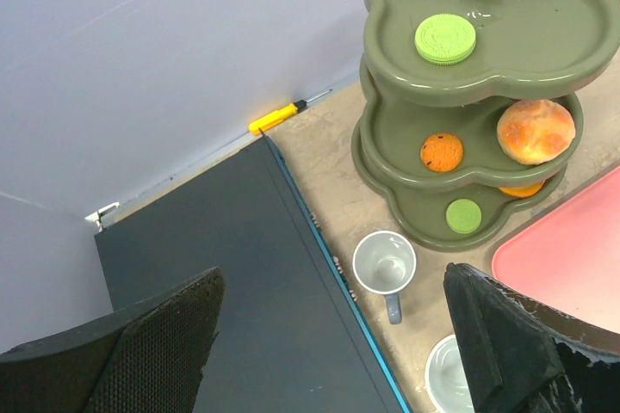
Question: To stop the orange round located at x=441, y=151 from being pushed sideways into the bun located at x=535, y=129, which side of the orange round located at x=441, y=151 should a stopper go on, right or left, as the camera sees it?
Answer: right

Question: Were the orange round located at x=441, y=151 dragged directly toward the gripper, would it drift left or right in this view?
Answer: left

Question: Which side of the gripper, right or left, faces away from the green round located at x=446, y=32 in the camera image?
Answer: left

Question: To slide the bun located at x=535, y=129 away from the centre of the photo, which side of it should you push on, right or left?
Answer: left

